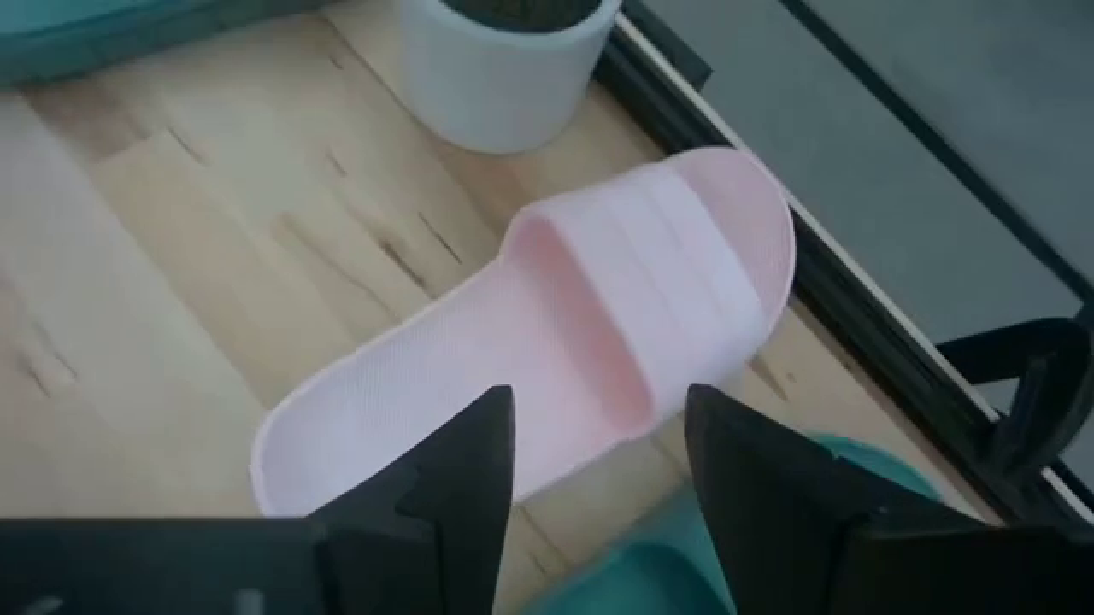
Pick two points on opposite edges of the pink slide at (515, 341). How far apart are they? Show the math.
True size ≈ 8.6 cm
Edge pixels: (471, 279), (596, 456)
Size in pixels = √((596 − 471)² + (456 − 279)²) = 217 px
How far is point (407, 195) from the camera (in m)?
0.257
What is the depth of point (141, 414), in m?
0.208
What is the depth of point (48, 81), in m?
0.238
